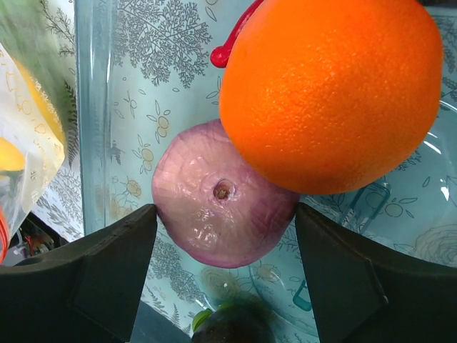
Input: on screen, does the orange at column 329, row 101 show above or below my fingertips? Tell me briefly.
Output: The orange at column 329, row 101 appears above the fingertips in the frame.
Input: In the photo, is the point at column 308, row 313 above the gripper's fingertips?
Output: No.
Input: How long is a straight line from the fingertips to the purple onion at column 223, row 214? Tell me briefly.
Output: 0.8 inches from the fingertips.
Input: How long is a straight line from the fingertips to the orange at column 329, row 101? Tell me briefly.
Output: 3.5 inches from the fingertips.
